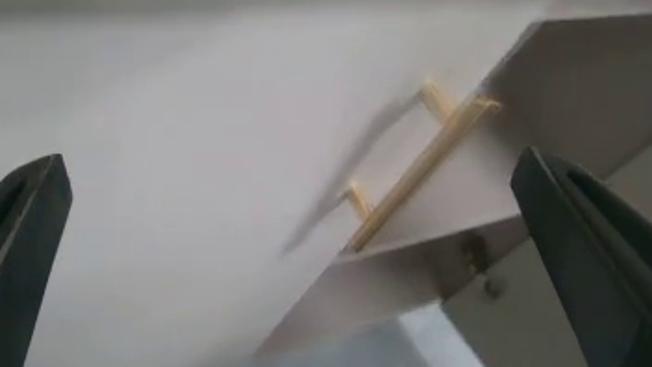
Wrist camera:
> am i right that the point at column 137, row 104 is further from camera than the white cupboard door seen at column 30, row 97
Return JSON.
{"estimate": true}
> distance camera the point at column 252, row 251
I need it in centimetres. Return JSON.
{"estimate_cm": 37}
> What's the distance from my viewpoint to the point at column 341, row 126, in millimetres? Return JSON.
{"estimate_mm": 278}
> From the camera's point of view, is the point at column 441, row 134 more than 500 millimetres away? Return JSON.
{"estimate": false}
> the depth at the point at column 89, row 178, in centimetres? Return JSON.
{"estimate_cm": 22}
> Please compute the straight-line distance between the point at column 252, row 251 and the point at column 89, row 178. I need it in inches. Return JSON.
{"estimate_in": 7}
